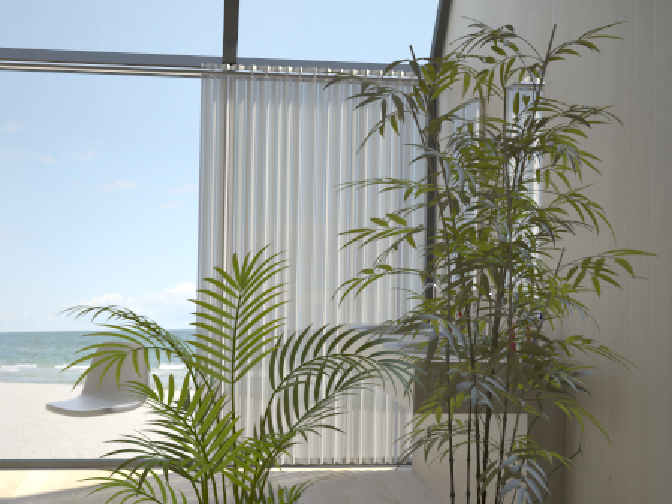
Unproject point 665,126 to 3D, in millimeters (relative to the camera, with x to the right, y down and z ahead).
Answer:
(905, -346, 3597)

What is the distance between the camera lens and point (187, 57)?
23.0 ft

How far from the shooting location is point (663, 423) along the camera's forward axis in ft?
11.7

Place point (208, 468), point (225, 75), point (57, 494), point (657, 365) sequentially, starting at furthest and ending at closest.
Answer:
1. point (225, 75)
2. point (57, 494)
3. point (657, 365)
4. point (208, 468)

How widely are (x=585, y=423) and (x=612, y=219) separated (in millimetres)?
708

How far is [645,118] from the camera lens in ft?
12.3

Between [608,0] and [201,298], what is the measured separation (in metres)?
3.34

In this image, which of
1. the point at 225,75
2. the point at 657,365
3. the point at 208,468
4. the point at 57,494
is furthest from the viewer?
the point at 225,75

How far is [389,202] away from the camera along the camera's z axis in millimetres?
6973

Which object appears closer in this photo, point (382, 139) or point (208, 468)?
point (208, 468)

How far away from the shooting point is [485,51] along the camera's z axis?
592cm

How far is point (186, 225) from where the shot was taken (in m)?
17.2

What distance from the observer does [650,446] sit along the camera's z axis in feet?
12.1

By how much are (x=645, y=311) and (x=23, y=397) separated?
14.1 metres

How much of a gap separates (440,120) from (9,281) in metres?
14.4

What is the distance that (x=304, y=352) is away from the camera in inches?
131

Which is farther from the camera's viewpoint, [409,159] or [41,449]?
[41,449]

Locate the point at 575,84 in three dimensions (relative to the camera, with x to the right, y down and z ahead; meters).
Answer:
(0.82, -0.57, 4.48)

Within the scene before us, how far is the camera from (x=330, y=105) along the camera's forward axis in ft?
22.9

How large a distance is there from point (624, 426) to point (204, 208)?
11.3ft

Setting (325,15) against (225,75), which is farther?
(325,15)

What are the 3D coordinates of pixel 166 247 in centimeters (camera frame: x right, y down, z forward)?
(-217, -6, 1718)

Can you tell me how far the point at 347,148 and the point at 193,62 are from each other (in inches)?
36.5
